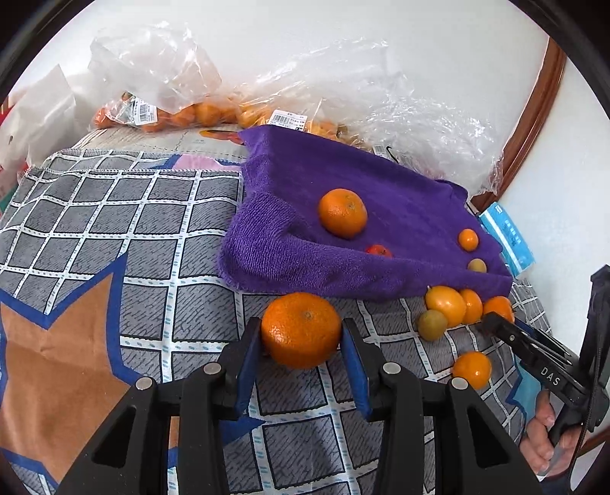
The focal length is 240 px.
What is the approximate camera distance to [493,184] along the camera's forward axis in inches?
16.26

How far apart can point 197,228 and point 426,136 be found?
375mm

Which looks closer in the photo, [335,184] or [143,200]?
[143,200]

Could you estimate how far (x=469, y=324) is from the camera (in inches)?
7.15

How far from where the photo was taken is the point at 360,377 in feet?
0.243

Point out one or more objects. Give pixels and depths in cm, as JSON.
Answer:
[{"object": "checked cloth", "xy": [153, 267], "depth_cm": 12.3}, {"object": "big orange", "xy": [301, 329], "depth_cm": 9.9}, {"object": "purple towel tray", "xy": [286, 267], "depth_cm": 13.0}]

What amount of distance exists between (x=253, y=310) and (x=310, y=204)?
0.395 feet

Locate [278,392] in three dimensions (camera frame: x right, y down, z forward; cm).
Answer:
(-1.2, 6.3, 10.4)

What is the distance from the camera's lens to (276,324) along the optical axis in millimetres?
101

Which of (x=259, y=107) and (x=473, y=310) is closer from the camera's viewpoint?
(x=473, y=310)

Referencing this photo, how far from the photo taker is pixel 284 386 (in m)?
0.107

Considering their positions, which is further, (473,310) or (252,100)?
(252,100)

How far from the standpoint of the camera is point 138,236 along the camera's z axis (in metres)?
0.134

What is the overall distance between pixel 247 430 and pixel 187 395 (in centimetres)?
4.7

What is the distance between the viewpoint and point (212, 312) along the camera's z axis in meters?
0.118

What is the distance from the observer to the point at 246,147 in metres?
0.263

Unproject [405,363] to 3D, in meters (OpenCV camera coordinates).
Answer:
(0.070, 0.066, 0.138)

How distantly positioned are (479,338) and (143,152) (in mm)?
409
